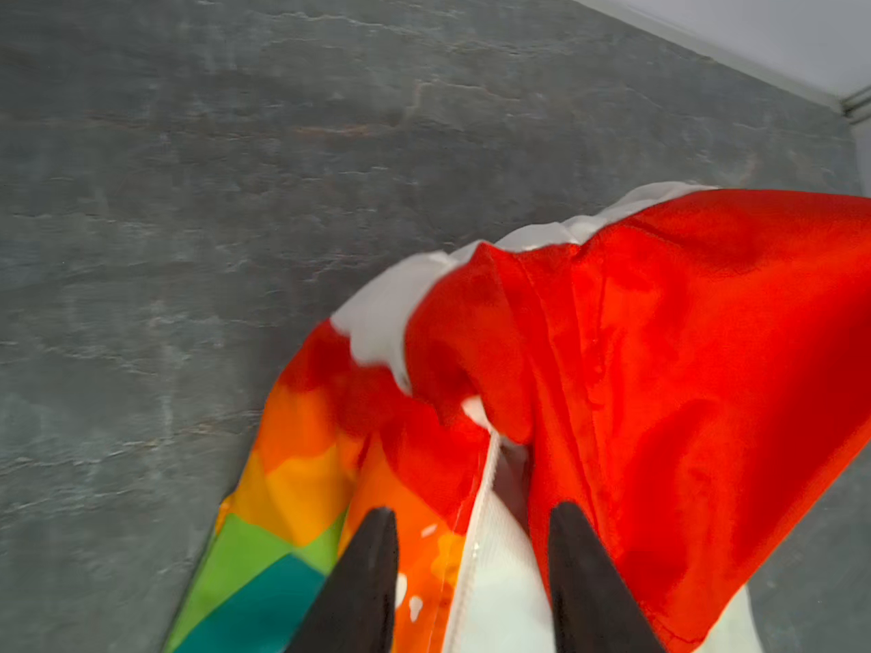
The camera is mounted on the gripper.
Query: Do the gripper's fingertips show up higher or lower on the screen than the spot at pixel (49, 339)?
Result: The gripper's fingertips are lower in the shot.
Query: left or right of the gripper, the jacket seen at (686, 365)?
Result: Right, I think.
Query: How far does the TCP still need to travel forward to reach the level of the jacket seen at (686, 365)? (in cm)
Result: Looks like 12.3cm.
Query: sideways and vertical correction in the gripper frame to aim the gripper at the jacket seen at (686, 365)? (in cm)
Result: Go 11.3cm right and 5.4cm down.
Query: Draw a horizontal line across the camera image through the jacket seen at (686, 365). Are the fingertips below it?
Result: Yes.
